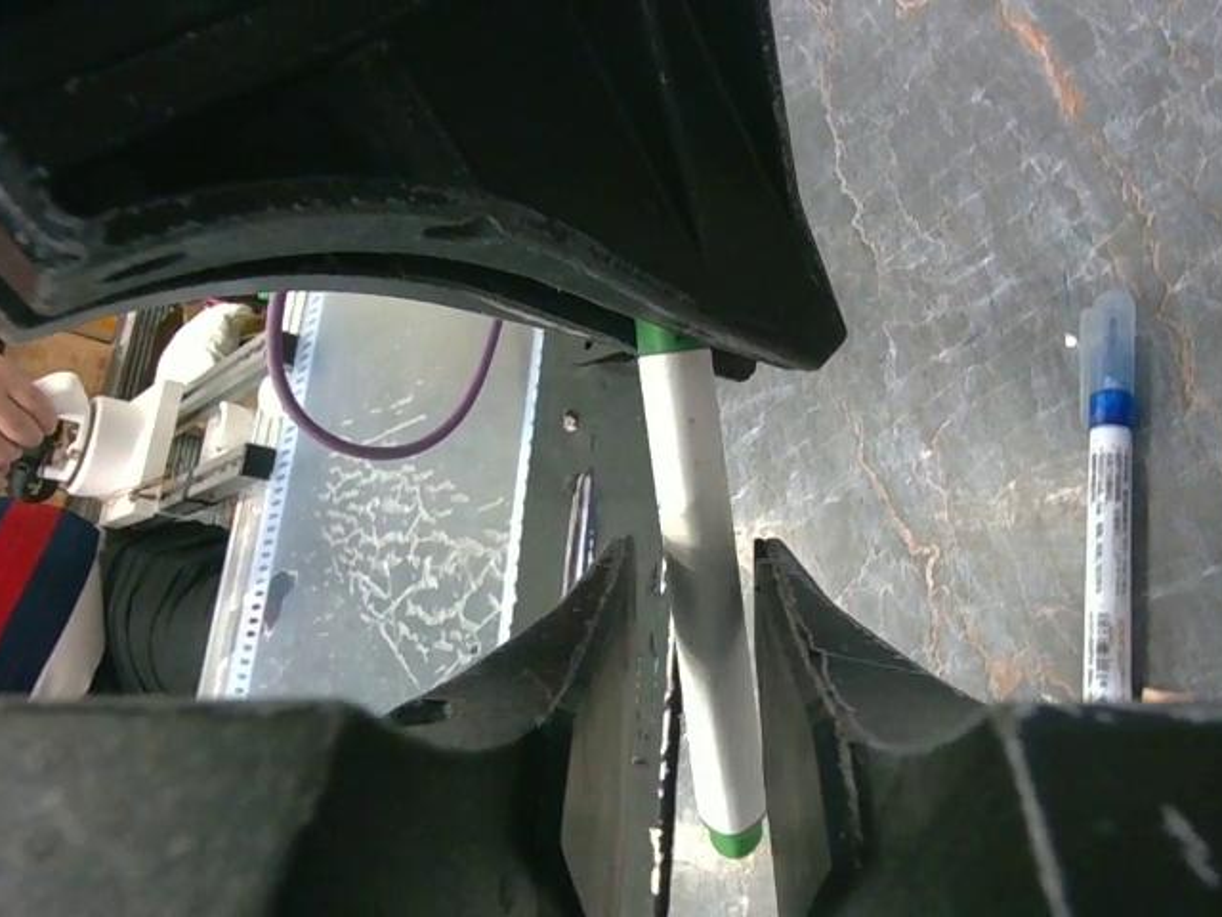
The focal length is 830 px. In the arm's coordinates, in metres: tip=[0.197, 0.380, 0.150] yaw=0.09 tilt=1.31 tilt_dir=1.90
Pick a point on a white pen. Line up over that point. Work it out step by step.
White pen: pixel (1112, 316)
Going straight down, the gripper lands at: (697, 554)
Gap right in the image: about 0.047 m
Gap up in the image: about 0.087 m
Image right, in the arm's axes = (cos(yaw), sin(yaw)) = (cos(0.09), sin(0.09)) = (0.996, 0.090)
Image up, in the arm's axes = (-sin(yaw), cos(yaw)) = (-0.090, 0.996)
Move = gap right * image right + gap up * image up = 0.047 * (0.996, 0.090) + 0.087 * (-0.090, 0.996) = (0.039, 0.091) m
Target = tip + move = (0.197, 0.380) + (0.039, 0.091) = (0.236, 0.471) m
Distance to move = sqrt(0.039^2 + 0.091^2) = 0.099 m
Lined up to begin with (within 0.02 m)? 0.099 >= 0.02, so no
